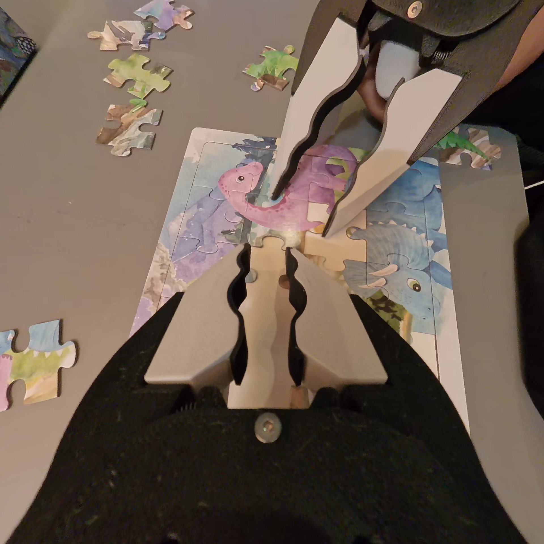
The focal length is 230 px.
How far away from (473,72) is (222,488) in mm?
182

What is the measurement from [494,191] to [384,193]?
0.095 metres

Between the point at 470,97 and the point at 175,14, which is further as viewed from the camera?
the point at 175,14

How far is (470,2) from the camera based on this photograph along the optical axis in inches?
3.90

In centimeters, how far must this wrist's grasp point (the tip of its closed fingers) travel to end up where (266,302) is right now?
3.6

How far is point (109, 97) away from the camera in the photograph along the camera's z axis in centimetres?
20.9

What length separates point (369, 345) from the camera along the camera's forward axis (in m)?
0.074

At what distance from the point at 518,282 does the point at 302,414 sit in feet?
0.697

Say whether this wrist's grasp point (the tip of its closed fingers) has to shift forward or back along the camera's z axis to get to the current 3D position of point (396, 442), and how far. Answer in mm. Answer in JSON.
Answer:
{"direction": "back", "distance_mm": 105}

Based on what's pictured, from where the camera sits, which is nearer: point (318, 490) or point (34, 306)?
point (318, 490)

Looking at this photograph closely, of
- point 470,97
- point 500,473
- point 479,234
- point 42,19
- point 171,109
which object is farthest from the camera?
point 42,19

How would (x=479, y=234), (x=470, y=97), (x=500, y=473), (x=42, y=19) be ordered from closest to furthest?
1. (x=470, y=97)
2. (x=500, y=473)
3. (x=479, y=234)
4. (x=42, y=19)

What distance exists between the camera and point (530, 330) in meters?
0.153

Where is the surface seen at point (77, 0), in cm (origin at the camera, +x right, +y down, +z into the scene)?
(-21.2, -29.5, 24.9)

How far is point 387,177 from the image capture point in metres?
0.134

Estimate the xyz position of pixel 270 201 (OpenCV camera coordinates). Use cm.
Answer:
(-0.1, -5.6, 18.2)

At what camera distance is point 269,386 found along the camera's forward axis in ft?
0.465

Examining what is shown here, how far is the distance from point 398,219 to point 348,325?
139mm

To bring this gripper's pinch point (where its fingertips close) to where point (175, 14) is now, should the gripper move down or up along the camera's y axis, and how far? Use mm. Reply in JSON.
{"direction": "up", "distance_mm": 264}

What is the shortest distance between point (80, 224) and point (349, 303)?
197 millimetres

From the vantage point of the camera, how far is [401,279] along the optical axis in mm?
167

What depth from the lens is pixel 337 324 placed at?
0.081m

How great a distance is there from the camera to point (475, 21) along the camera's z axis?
100 mm

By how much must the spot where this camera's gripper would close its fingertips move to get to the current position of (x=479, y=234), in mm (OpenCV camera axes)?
(164, -15, 28)

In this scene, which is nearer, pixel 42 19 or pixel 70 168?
pixel 70 168

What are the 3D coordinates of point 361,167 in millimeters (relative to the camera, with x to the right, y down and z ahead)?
(54, -63, 137)

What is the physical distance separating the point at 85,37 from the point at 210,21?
0.421ft
